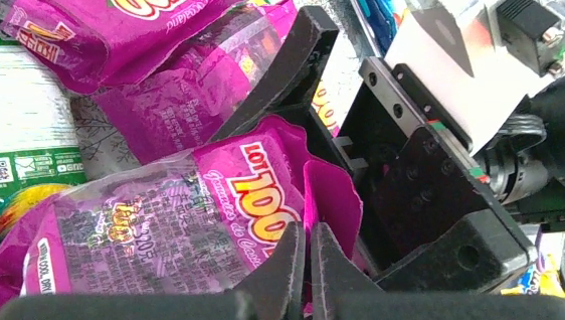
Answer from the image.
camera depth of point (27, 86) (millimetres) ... 234
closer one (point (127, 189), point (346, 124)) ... point (127, 189)
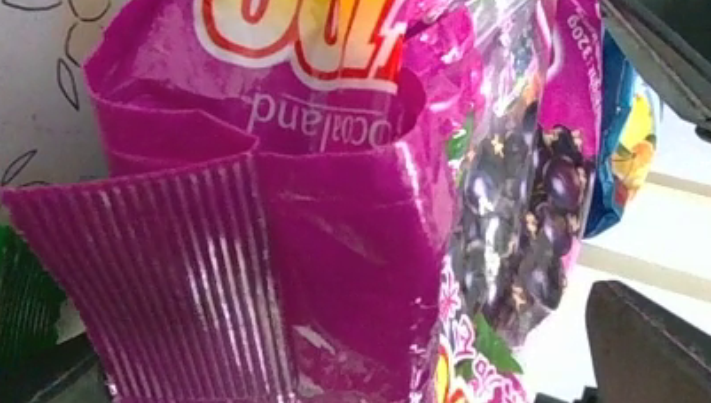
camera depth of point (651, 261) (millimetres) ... 468
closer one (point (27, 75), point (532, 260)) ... point (27, 75)
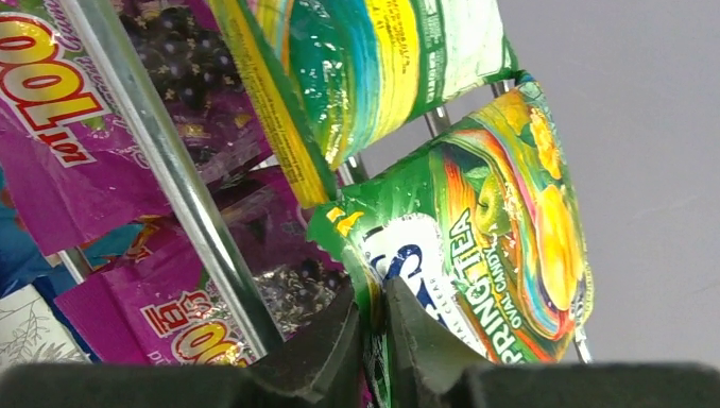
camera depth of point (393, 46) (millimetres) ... 135
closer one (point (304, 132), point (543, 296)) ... point (304, 132)
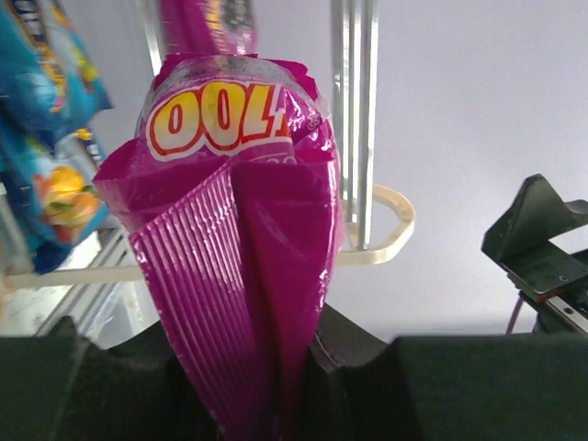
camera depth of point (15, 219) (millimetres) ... 342
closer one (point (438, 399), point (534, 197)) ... point (438, 399)
